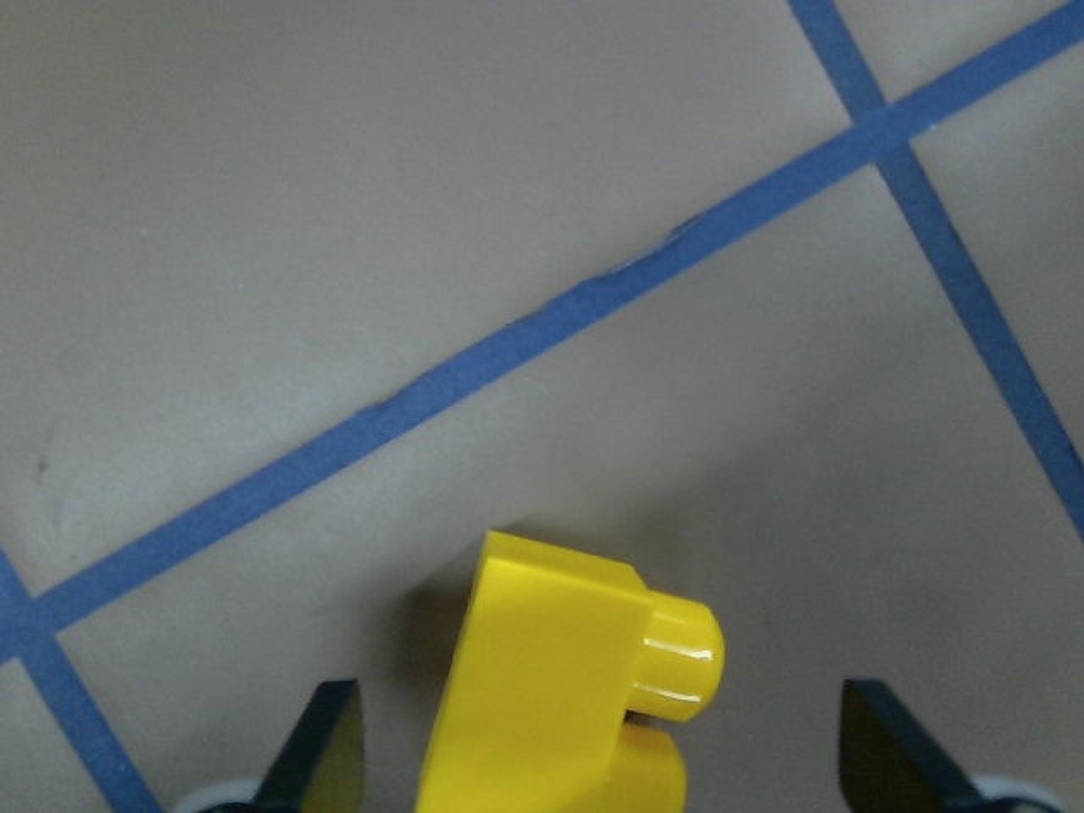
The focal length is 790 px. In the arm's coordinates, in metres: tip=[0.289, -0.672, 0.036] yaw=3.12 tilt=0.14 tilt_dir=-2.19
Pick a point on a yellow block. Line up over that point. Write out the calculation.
Yellow block: pixel (568, 695)
Where the gripper would land: (603, 682)
Gap right in the image ≈ -0.008 m
Gap up in the image ≈ -0.002 m
Image right, in the arm's axes = (cos(yaw), sin(yaw)) = (cos(3.12), sin(3.12)) = (-1.000, 0.022)
Image up, in the arm's axes = (-sin(yaw), cos(yaw)) = (-0.022, -1.000)
Move = gap right × image right + gap up × image up = -0.008 × (-1.000, 0.022) + (-0.002) × (-0.022, -1.000) = (0.008, 0.002) m
Goal = tip + move = (0.289, -0.672) + (0.008, 0.002) = (0.297, -0.670) m
Distance to move = √(0.008² + 0.002²) = 0.008 m
Lined up before moving (within 0.02 m)? 0.008 < 0.02, so yes
